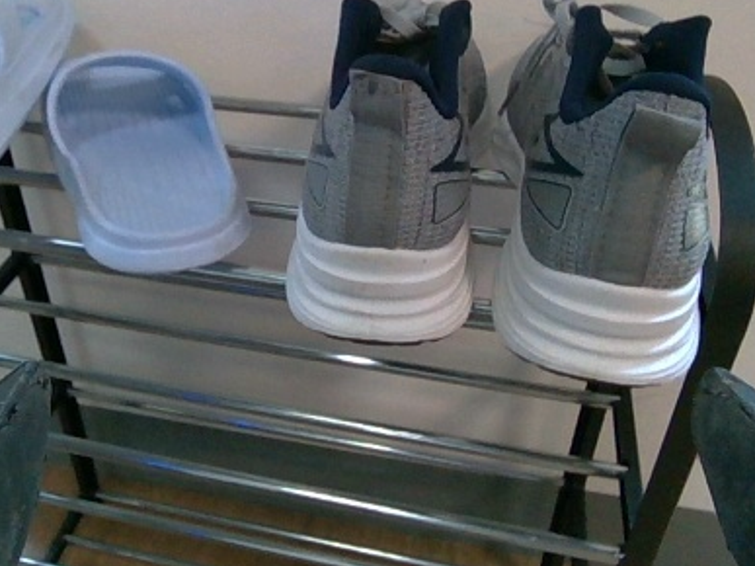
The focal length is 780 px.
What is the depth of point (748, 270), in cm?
28.0
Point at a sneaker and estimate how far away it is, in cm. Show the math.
Pixel: (601, 137)
Edge pixels: (517, 187), (704, 189)
Apparent size = sqrt((704 - 517)**2 + (189 - 187)**2) = 187 px
Real size ~ 7.1 cm
Distance = focal length * real size / apparent size = 780 * 7.1 / 187 = 29.6 cm
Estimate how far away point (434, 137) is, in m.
0.300
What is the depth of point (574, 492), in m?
0.654
